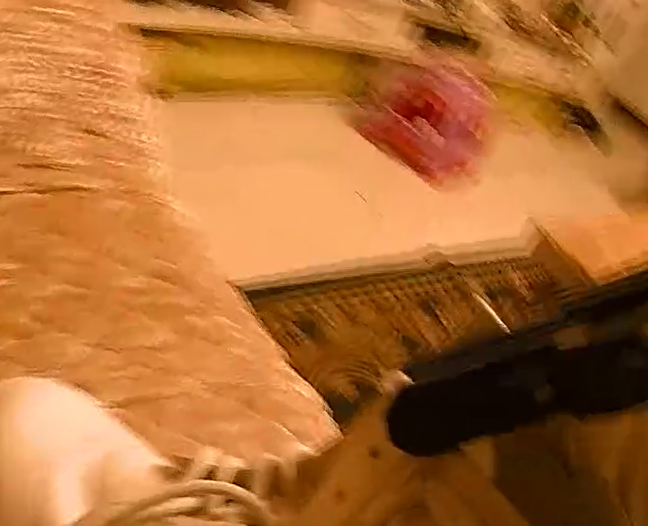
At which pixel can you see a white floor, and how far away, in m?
(360, 189), 1.661 m

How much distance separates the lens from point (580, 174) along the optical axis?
8.577 ft

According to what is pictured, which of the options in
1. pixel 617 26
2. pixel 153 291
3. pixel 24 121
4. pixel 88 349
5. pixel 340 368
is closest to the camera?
pixel 88 349

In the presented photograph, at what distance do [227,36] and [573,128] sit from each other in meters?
2.060

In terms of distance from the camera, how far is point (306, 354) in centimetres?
107.6

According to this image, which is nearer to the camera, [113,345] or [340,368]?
[113,345]

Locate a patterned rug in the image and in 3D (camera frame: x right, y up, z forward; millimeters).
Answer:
(405, 307), at (157, -83, 1295)

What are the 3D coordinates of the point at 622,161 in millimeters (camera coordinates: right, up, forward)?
(1520, 565, 3192)

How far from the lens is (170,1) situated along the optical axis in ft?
5.126

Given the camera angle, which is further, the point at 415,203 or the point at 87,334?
the point at 415,203

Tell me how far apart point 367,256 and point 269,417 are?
1.013 metres

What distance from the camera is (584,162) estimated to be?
278.8 cm

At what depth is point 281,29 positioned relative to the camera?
176.3 cm

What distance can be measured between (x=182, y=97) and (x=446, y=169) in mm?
754

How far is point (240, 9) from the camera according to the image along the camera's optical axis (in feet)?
5.576

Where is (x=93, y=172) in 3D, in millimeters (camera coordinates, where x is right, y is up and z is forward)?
(-196, 83, 562)

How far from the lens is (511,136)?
8.593 ft

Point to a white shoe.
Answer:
(58, 455)

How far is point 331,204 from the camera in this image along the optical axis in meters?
1.547

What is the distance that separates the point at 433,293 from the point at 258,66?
0.856 m
